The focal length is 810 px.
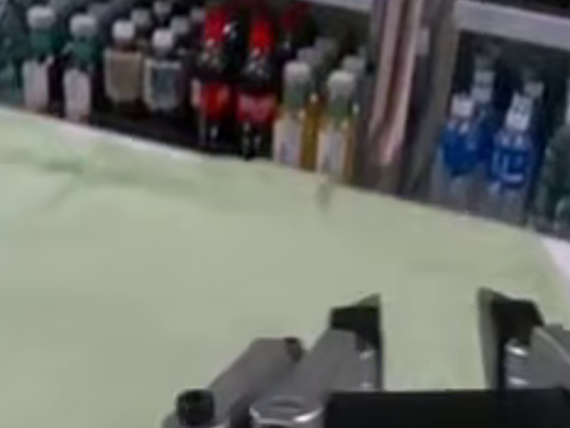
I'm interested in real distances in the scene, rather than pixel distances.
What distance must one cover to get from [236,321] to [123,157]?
15.3cm

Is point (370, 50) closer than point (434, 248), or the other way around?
point (434, 248)

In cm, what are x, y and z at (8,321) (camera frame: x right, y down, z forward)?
(-10.8, 4.2, 35.0)

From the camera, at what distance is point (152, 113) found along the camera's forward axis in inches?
52.43

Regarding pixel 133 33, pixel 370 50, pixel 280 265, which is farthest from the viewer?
pixel 133 33

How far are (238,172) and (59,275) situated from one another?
12.1 centimetres

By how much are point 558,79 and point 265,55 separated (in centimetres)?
46.6

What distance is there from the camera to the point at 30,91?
54.12 inches

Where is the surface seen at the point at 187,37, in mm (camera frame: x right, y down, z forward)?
(-149, -277, 1292)

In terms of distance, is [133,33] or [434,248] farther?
[133,33]

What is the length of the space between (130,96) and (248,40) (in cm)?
21.1

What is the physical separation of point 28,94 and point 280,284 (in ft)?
3.626

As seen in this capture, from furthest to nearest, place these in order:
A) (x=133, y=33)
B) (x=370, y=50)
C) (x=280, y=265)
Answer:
(x=133, y=33)
(x=370, y=50)
(x=280, y=265)

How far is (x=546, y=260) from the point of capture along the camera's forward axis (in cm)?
40.2

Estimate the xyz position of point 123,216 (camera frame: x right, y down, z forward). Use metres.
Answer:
(-0.077, 0.000, 0.418)

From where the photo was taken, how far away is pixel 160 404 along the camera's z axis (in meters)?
0.313

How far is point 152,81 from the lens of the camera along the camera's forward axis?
1.290m

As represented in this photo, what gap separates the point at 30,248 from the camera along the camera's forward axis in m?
0.393

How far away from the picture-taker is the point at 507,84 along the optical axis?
1251mm

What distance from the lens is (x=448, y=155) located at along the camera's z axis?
115.8 cm

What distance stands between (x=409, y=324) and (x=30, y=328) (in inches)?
6.06

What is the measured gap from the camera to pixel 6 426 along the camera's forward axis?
303 millimetres

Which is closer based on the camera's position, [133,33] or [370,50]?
[370,50]
